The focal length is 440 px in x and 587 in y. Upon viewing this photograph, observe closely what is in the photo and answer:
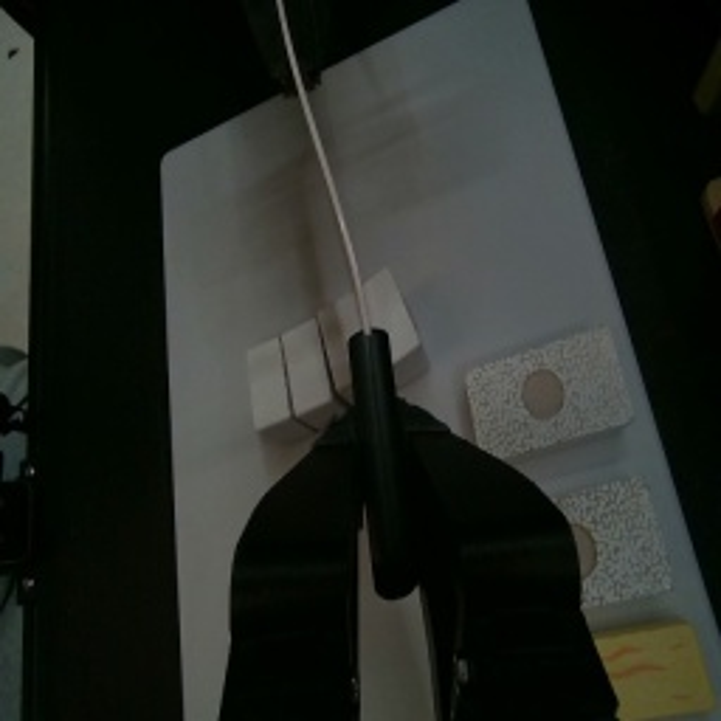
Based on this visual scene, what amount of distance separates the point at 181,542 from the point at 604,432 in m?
0.240

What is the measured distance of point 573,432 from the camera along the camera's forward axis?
0.207m

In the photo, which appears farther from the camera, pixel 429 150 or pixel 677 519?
pixel 429 150

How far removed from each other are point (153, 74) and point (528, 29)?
299 millimetres

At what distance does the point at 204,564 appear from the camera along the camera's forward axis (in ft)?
0.859

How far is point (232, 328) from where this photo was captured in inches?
11.48

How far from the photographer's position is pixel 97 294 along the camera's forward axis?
33.5cm

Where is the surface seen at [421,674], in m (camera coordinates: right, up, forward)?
(0.029, -0.118, 0.219)

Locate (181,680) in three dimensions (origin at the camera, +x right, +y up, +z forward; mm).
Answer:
(-104, -139, 251)

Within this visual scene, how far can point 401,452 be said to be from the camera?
0.359ft

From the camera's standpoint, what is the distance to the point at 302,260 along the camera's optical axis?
0.945ft

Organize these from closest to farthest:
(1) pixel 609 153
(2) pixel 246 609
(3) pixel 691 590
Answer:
(2) pixel 246 609 → (3) pixel 691 590 → (1) pixel 609 153

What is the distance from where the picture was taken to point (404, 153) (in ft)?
0.926

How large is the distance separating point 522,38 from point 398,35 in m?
0.083

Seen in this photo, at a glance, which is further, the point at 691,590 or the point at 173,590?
the point at 173,590

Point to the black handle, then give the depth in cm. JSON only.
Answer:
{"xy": [384, 452], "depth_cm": 10.8}

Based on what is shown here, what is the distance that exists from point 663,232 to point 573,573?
0.215 metres

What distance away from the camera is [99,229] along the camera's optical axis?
34.9 cm
